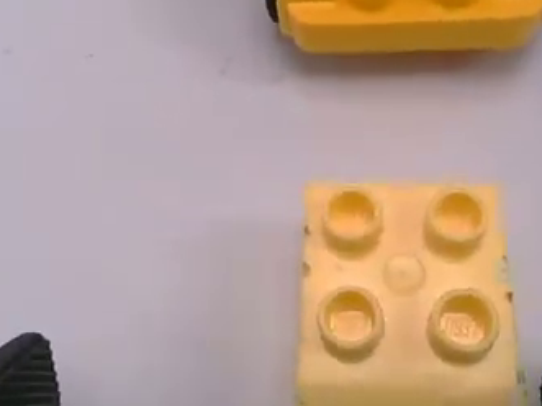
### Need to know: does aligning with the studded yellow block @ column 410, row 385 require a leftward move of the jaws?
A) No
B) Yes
A) No

